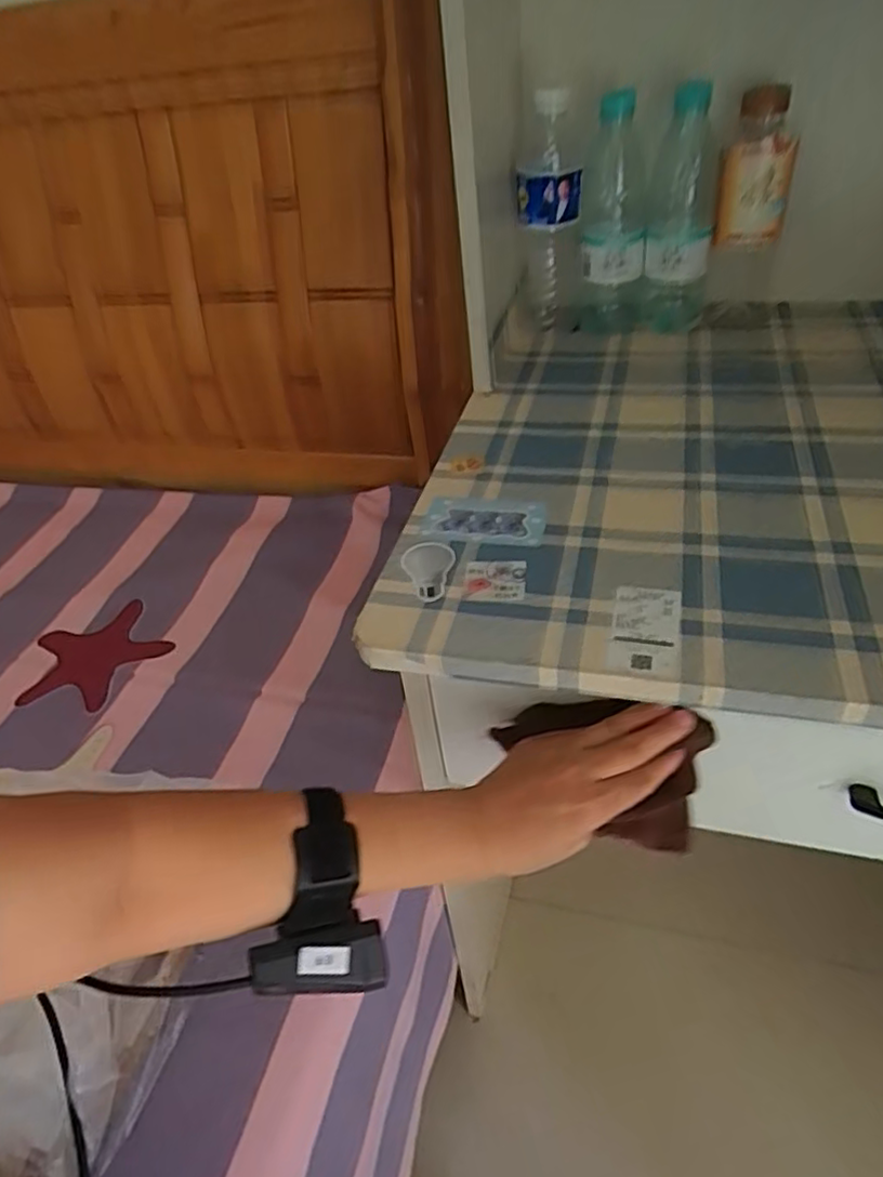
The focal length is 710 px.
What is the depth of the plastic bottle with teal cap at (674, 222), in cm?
70.3
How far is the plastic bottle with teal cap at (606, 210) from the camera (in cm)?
71.0
